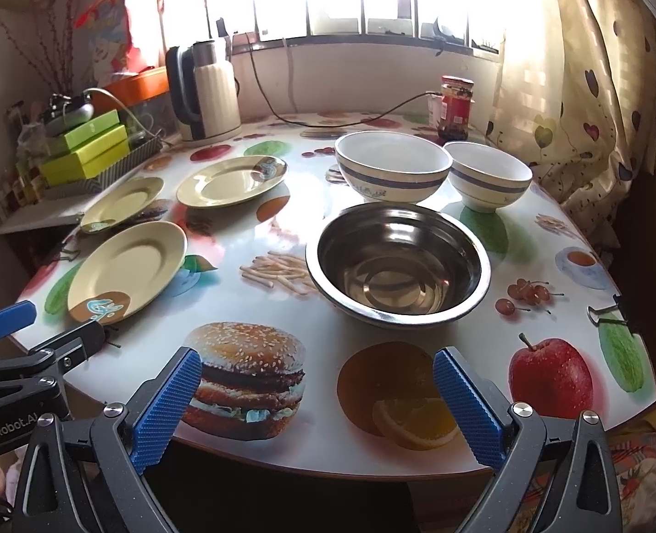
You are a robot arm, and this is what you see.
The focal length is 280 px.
Let me know the depth of the steel bowl seen at x=398, y=263. I need it in mm. Number only. -> 226
Measured from the camera, is the point at x=122, y=77 farther than the point at x=422, y=360? Yes or no? -> Yes.
How much distance separates the camera from the point at x=149, y=101? I need it in mm. Number only. -> 539
Which one's nearer, the point at x=492, y=355 or the point at x=191, y=301? -> point at x=492, y=355
